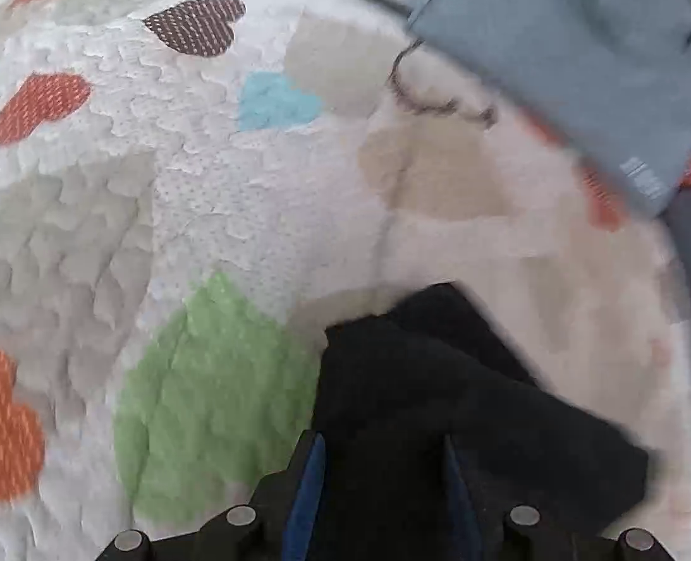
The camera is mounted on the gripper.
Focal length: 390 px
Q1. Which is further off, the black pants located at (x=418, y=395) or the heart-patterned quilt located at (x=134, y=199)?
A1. heart-patterned quilt

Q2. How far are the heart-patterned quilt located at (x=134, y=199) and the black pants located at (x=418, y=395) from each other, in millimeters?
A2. 159

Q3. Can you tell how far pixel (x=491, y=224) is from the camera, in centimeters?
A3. 23.9

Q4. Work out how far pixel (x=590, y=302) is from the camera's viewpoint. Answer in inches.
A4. 10.1

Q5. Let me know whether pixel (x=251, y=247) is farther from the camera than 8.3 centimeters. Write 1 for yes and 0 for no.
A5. 1

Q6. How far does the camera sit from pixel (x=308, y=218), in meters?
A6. 0.196

